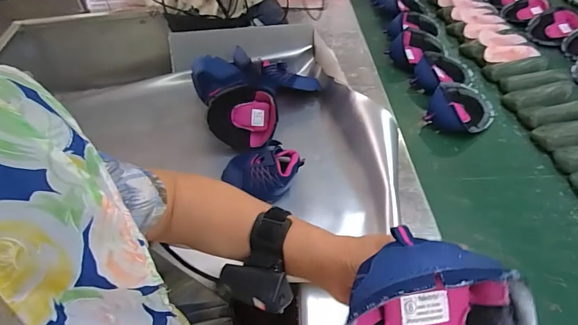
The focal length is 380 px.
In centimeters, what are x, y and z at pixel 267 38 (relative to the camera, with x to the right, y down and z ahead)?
(-5.8, -32.8, 100.5)

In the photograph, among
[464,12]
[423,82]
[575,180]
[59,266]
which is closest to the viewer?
[59,266]

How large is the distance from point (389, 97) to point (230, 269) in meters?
0.78

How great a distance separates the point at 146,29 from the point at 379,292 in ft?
3.03

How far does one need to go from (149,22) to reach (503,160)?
34.89 inches

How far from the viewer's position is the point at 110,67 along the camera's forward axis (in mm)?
1030

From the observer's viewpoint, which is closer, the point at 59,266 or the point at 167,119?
the point at 59,266

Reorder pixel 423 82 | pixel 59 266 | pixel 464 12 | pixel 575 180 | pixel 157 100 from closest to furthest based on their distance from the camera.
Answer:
pixel 59 266, pixel 575 180, pixel 157 100, pixel 423 82, pixel 464 12

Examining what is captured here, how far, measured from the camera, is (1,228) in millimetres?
196

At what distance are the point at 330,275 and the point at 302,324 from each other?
219 millimetres

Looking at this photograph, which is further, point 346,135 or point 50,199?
point 346,135

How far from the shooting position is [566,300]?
0.58m

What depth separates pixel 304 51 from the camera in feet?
3.32

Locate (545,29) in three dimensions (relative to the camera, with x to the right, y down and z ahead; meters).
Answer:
(0.818, -0.425, 1.216)

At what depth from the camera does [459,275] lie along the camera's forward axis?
26.3 centimetres

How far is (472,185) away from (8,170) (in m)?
0.76

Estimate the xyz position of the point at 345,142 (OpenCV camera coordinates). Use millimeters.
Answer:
(118, -41, 797)

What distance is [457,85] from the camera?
36.44 inches

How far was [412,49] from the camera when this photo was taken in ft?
3.72

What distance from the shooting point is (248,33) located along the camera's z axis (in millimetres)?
993

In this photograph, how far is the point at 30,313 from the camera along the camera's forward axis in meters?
0.20

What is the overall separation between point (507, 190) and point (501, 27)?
2.197 feet

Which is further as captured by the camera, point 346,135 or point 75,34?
point 75,34
